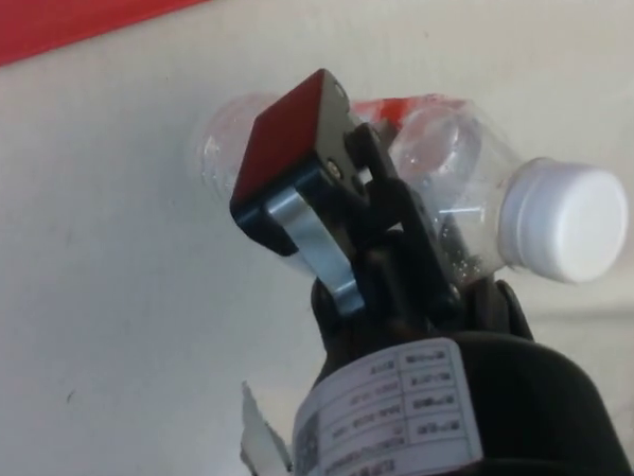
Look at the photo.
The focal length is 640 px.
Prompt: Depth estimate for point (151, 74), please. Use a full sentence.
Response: The depth of point (151, 74) is 42.5 cm.

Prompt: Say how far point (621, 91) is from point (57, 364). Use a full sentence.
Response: The segment joining point (621, 91) and point (57, 364) has a length of 50.8 cm.

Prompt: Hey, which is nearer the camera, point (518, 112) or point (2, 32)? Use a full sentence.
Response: In this photo, of point (518, 112) and point (2, 32), the one closer to the camera is point (2, 32).

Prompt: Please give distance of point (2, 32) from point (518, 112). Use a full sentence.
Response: Measured point to point, point (2, 32) and point (518, 112) are 35.8 cm apart.

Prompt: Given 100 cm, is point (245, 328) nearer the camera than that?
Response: yes

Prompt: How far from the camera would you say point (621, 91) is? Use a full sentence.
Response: Looking through the camera, point (621, 91) is about 50.2 cm away.

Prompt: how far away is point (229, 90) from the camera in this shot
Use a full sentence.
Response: The z-distance from the camera to point (229, 90) is 44.1 cm.

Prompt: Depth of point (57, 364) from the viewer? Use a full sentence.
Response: The z-distance from the camera to point (57, 364) is 55.3 cm.

